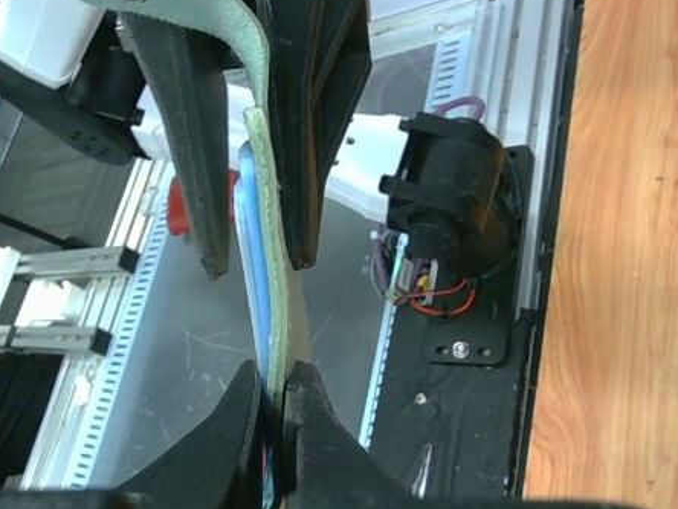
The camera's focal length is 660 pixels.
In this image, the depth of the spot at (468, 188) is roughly four hundred thirty-nine millimetres.
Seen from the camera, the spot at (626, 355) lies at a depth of four hundred sixty-three millimetres.
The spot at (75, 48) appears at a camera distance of three hundred ninety-six millimetres.
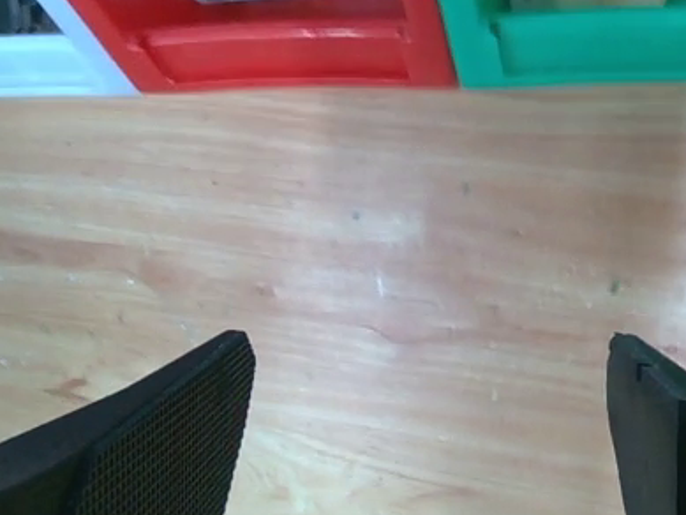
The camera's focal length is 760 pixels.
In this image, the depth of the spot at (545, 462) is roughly two hundred ninety-two millimetres.
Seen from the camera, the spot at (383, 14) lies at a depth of two hundred seventy-three millimetres.
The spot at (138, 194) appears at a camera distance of three hundred thirty-eight millimetres.
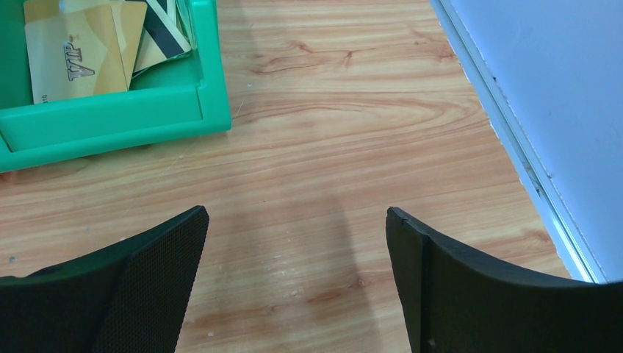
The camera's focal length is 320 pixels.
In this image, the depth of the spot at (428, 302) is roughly ninety-eight millimetres.
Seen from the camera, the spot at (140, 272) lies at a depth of ninety-one millimetres.
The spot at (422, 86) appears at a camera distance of two hundred sixty-one millimetres.
